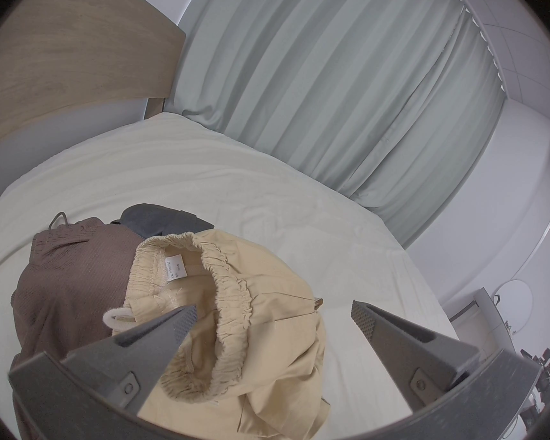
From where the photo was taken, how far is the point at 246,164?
0.705 m

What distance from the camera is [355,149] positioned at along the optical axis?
1.126m

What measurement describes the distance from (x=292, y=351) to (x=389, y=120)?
4.743 feet

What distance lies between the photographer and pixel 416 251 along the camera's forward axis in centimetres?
165.2

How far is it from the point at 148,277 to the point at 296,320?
0.163 m

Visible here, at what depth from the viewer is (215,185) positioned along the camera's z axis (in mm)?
452

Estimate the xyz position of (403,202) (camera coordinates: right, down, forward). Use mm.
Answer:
(1302, -181, 1424)

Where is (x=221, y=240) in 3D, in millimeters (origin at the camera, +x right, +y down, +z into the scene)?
(-58, 22, 173)

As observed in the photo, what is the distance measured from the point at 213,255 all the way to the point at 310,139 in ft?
3.649

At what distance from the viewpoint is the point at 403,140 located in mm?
1049

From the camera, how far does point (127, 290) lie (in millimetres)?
117

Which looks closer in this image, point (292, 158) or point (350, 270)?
point (350, 270)

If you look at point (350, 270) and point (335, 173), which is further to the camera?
point (335, 173)

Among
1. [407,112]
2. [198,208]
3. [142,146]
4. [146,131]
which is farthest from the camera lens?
[407,112]

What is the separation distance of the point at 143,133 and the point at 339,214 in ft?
3.082

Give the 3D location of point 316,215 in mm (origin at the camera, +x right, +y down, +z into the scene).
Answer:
(168, -19, 664)

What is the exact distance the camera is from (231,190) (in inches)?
18.75

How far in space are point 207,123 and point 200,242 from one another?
1033mm

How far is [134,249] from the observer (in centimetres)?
15.8

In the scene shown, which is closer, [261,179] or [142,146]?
[142,146]

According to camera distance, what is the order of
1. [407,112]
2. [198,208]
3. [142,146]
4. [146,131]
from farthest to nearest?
[407,112] > [146,131] > [142,146] > [198,208]

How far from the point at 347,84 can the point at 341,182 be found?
2.348 ft

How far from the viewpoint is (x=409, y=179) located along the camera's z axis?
48.40 inches
